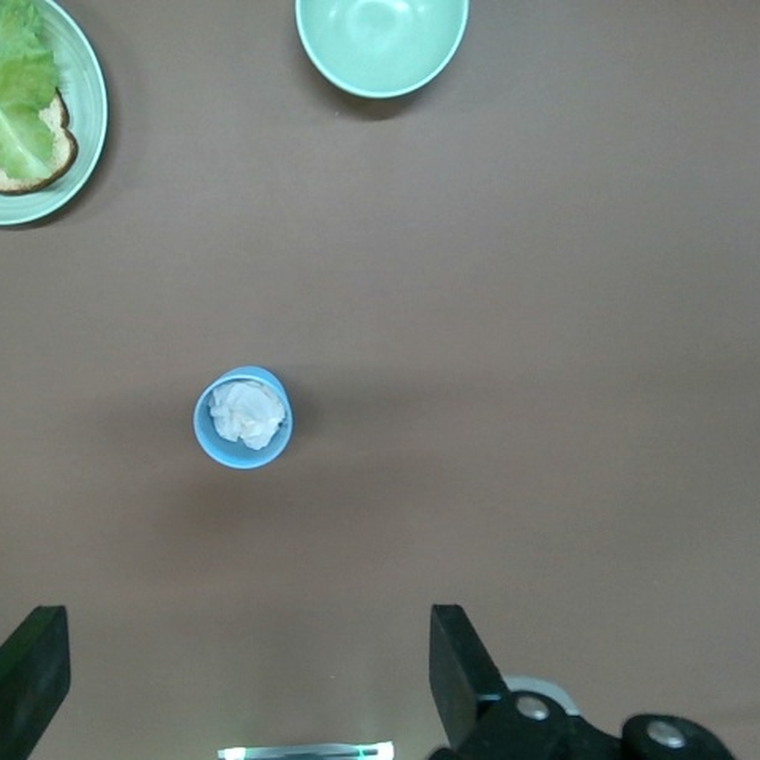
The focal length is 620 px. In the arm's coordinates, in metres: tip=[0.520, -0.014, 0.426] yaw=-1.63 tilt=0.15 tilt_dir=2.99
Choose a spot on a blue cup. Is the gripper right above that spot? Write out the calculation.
Blue cup: at (233, 455)
Spot straight below the gripper: (285, 345)
Offset right in the image ≈ -0.045 m
Offset up in the image ≈ -0.082 m
Image right, in the arm's axes = (cos(yaw), sin(yaw)) = (cos(-1.63), sin(-1.63)) = (-0.059, -0.998)
Image up, in the arm's axes = (-sin(yaw), cos(yaw)) = (0.998, -0.059)
Move = offset right · image right + offset up · image up = -0.045 · (-0.059, -0.998) + (-0.082) · (0.998, -0.059) = (-0.079, 0.050) m
Target = tip + move = (0.520, -0.014) + (-0.079, 0.050) = (0.441, 0.036) m
Distance to move = √((-0.079)² + 0.050²) = 0.093 m
Lined up (within 0.02 m)? 0.093 ≥ 0.02, so no
